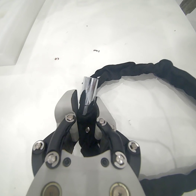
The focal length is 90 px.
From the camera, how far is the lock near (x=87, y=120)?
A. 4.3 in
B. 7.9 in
A.

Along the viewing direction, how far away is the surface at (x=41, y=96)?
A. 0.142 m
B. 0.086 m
A.

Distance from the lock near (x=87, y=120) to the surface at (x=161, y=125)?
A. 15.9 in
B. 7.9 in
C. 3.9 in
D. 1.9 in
C.

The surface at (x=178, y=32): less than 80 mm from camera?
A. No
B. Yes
A.

